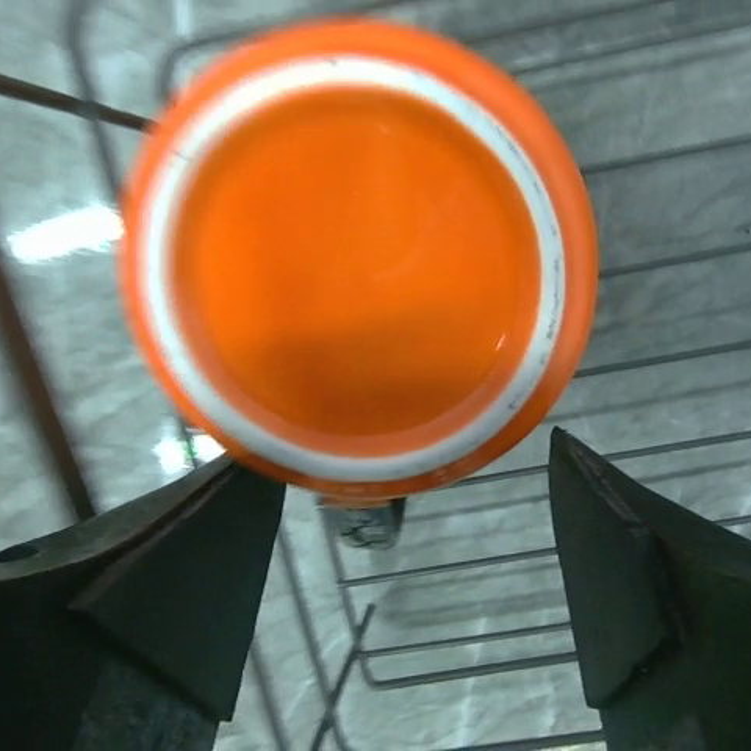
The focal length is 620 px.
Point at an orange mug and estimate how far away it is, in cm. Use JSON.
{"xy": [359, 249], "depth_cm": 10.2}
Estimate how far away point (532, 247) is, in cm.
9.8
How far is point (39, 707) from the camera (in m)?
0.06
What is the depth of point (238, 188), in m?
0.10
